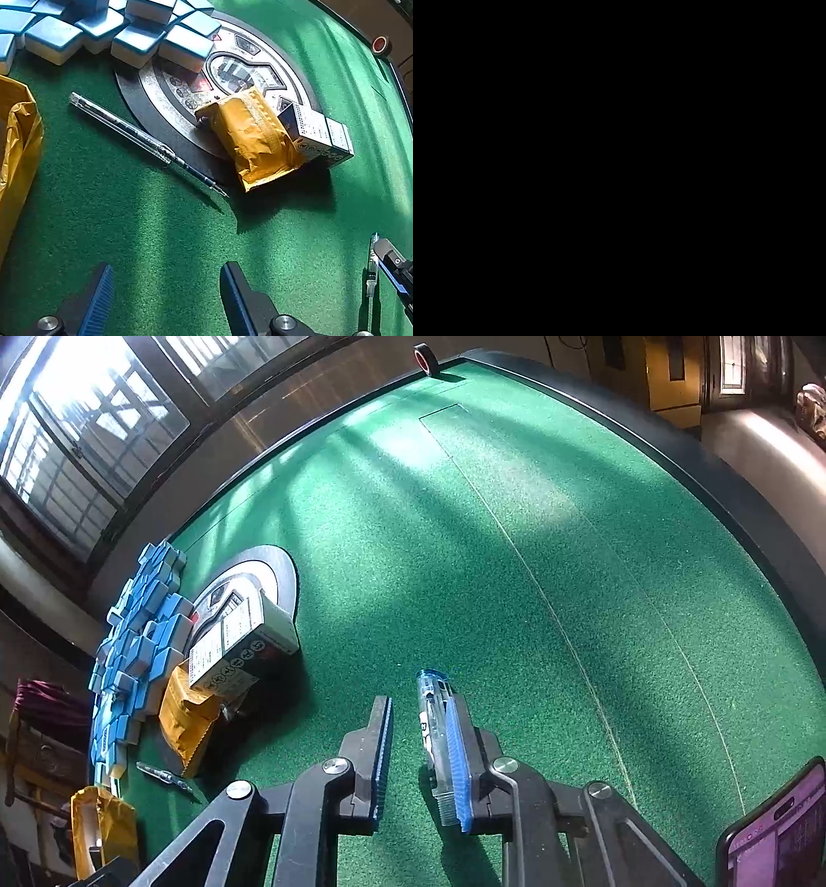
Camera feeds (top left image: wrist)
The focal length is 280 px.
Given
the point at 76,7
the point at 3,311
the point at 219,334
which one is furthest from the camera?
the point at 76,7

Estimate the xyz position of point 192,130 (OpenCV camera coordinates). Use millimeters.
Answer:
(-10, -29, 217)

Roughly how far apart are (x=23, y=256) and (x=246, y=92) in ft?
0.643

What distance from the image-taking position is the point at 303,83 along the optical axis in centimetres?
32.1

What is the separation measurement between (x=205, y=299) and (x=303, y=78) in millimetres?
280

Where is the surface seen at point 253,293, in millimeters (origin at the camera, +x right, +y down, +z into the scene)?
(18, 44, 93)

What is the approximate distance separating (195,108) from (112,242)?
12.5cm

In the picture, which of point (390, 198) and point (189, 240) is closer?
point (189, 240)

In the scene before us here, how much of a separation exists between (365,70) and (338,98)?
18.9 cm

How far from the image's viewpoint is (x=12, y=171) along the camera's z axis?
107 mm

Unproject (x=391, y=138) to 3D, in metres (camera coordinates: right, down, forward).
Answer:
(0.306, -0.056, 0.390)

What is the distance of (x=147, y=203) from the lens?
17.8 cm

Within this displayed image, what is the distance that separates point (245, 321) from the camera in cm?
7.9

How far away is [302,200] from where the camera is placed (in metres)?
0.240

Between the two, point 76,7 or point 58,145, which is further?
point 76,7

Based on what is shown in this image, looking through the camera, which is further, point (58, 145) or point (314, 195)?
point (314, 195)

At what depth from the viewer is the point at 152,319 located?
0.488 ft

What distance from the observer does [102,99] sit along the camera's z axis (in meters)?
0.197

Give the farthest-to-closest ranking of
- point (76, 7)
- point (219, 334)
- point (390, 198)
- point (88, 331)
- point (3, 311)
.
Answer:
point (390, 198) → point (76, 7) → point (219, 334) → point (3, 311) → point (88, 331)

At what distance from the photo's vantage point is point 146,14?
0.218 metres

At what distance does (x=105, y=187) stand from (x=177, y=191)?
0.049 m

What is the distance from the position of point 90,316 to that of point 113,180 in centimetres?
10.9

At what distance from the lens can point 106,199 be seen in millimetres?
168
